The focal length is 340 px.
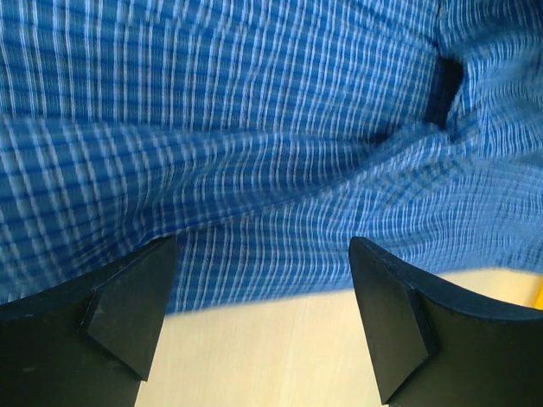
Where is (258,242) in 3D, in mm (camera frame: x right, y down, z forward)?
(-7, 21, 182)

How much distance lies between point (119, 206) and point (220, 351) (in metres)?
0.112

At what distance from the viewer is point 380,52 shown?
0.595 feet

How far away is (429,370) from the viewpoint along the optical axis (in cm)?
7.6

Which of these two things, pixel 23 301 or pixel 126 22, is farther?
pixel 126 22

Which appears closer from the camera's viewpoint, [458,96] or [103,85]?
[103,85]

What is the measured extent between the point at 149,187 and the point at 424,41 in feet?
0.568

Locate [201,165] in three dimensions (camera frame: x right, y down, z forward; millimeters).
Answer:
(-30, -17, 149)

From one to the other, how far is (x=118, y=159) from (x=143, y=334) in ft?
0.213

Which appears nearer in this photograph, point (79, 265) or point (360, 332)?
point (79, 265)

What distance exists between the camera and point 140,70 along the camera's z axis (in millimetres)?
131

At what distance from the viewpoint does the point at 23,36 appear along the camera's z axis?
111 millimetres

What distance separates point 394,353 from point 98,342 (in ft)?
0.268

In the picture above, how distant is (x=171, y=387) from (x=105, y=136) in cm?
14.6

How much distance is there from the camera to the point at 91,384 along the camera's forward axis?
8.3cm

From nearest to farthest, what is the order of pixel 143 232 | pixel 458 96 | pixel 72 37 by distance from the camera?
1. pixel 72 37
2. pixel 143 232
3. pixel 458 96

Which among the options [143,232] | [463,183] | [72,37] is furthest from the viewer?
[463,183]

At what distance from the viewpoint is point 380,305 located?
0.110 meters

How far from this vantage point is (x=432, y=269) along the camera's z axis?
27.4cm

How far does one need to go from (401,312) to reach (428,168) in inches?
5.94

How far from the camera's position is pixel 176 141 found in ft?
0.463

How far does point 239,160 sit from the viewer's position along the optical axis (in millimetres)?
160

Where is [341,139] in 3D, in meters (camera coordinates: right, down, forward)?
(0.039, -0.036, 0.190)
